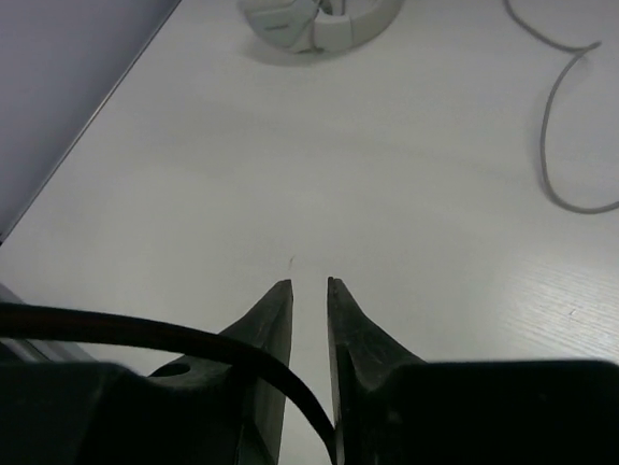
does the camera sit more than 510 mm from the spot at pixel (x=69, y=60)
yes
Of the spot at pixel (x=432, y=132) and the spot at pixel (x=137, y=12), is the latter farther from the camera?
yes
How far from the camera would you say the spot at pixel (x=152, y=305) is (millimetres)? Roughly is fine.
About 469 mm.
